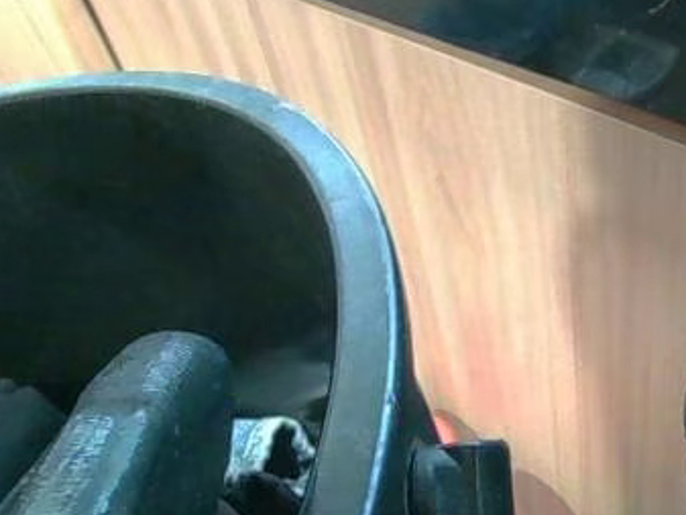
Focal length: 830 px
[INFO] the point at (x=668, y=375) range from camera: 55.0 cm
[INFO] direct distance the point at (x=509, y=290)–the point at (x=568, y=473): 24.3 cm
[INFO] the point at (x=379, y=121) / the point at (x=422, y=229) distance: 10.9 cm
[INFO] depth reading for the point at (x=509, y=290): 66.5 cm
